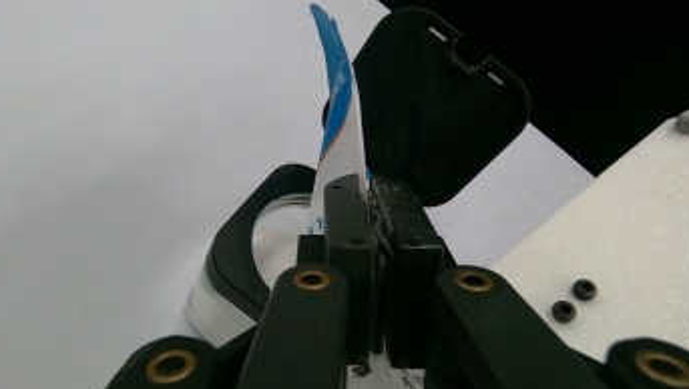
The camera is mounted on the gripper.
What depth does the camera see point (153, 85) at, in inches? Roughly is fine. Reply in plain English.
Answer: The range from the camera to point (153, 85) is 12 inches.
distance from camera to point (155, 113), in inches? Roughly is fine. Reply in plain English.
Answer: Relative to the camera, point (155, 113) sits at a depth of 11 inches.
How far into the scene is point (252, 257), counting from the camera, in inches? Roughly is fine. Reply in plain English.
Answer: The z-distance from the camera to point (252, 257) is 7 inches.
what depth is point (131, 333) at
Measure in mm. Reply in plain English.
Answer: From the viewpoint of this photo, point (131, 333) is 211 millimetres away.
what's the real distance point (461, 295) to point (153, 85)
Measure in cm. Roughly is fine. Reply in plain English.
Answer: Point (461, 295) and point (153, 85) sit about 29 centimetres from each other.
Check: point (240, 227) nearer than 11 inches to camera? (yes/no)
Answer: Yes
